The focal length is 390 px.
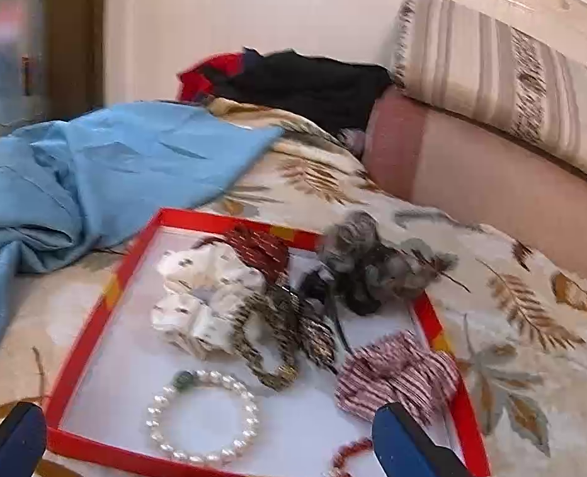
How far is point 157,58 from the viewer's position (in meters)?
1.096

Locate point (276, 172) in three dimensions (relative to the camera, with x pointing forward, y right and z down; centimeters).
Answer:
(61.2, -2.4, -10.4)

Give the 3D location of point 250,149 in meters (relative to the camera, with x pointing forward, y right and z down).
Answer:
(0.621, -0.066, -0.146)

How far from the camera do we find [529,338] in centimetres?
38.1

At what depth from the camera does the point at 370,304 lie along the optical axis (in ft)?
1.098

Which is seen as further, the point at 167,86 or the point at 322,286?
the point at 167,86

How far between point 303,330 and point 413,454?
0.616 feet

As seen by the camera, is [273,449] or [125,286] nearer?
[273,449]

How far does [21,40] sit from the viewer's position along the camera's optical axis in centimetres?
75.3

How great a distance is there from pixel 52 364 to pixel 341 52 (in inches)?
37.76

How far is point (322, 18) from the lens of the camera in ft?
2.971

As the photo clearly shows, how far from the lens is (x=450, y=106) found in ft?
2.125

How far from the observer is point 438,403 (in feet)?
0.779

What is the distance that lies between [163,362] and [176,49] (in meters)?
1.098

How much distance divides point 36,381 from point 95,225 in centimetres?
17.3

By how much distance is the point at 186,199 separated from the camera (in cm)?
45.2

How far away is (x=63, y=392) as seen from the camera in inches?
7.18

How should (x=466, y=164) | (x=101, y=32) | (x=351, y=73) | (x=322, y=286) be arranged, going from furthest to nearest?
(x=101, y=32), (x=351, y=73), (x=466, y=164), (x=322, y=286)

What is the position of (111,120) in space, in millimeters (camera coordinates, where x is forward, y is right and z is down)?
(655, -332, -236)

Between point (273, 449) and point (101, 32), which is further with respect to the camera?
point (101, 32)

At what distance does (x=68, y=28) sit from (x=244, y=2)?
51.5 cm

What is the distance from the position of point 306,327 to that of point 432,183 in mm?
527

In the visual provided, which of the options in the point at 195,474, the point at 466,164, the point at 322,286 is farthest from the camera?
the point at 466,164
